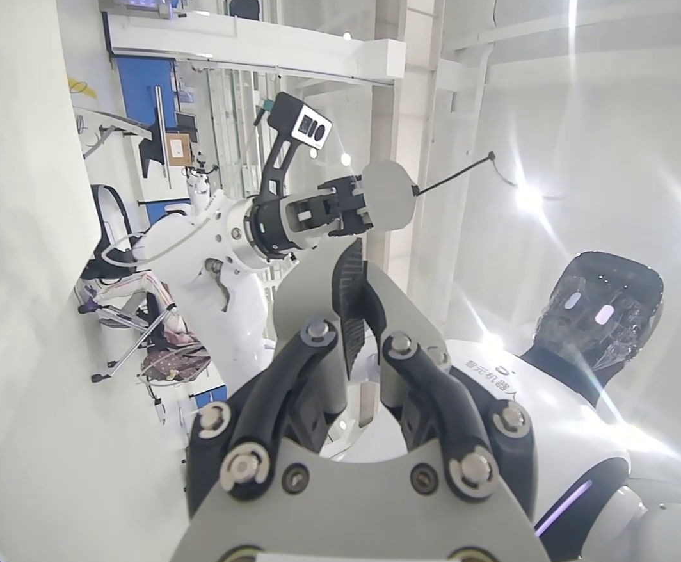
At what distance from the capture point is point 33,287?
0.29 meters

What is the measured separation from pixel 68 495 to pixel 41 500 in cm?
24.3

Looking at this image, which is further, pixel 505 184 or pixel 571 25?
pixel 505 184

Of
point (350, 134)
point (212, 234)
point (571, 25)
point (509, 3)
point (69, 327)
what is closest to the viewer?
point (212, 234)

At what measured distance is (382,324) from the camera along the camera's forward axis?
0.344 ft

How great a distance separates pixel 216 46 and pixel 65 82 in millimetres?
3589

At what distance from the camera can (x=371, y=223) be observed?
0.844 ft

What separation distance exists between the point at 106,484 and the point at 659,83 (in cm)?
460.3

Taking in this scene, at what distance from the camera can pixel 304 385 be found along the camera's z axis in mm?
83

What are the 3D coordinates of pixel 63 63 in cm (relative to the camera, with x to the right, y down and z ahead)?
(-43.2, -33.5, 44.2)

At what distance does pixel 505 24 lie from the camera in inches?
102.87

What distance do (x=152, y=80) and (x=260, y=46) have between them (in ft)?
4.40

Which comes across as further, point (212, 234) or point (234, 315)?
point (234, 315)

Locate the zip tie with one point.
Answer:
[454,177]

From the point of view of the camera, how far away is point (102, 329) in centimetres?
245.2

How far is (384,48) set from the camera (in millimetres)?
3010

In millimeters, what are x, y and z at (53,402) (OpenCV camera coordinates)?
(-1459, 619, 1569)

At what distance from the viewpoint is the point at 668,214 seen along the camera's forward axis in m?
2.00
